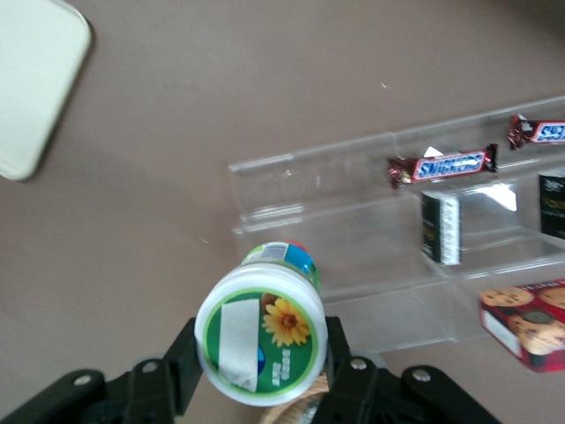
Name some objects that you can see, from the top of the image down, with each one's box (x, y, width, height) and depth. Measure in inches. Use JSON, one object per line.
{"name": "white plastic lid", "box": [0, 0, 91, 180], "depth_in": 19.0}
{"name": "clear plastic tray", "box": [230, 97, 335, 255], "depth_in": 18.5}
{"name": "Snickers candy bar", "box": [508, 115, 57, 35], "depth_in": 17.4}
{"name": "Snickers candy bar", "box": [388, 144, 110, 44], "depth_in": 17.9}
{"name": "small black box", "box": [422, 192, 38, 73], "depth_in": 14.2}
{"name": "white plastic lid", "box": [195, 263, 133, 143], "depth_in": 5.2}
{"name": "red cookie box", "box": [479, 279, 86, 93], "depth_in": 11.8}

